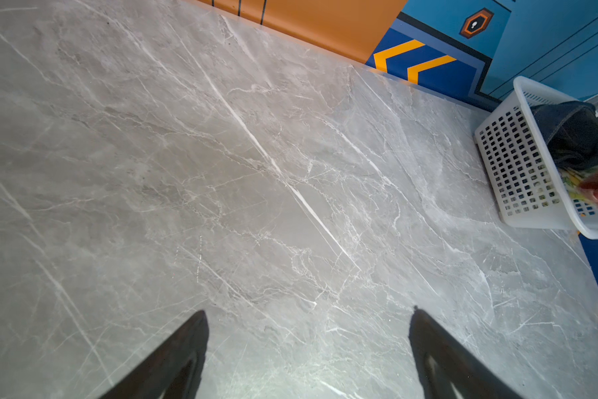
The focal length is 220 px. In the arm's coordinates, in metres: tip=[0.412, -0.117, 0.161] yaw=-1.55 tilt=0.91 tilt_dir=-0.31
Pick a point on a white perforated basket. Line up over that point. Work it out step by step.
White perforated basket: at (535, 201)
Where the gripper would land: (251, 305)
Gap right in the picture ≈ 0.421 m
Gap up in the picture ≈ 0.134 m
Picture right, in the arm's axes = (cos(yaw), sin(yaw)) = (cos(-1.55), sin(-1.55)) = (0.021, -1.000)
Picture up, in the arm's axes = (-sin(yaw), cos(yaw)) = (1.000, 0.021)
Move = gap right * picture right + gap up * picture up = 0.421 * (0.021, -1.000) + 0.134 * (1.000, 0.021) = (0.143, -0.418) m
New position = tip + move = (0.412, -0.117) + (0.143, -0.418) = (0.555, -0.535) m
Distance to move = sqrt(0.143^2 + (-0.418)^2) = 0.442 m
Lined up already (within 0.02 m)? 0.442 >= 0.02, so no
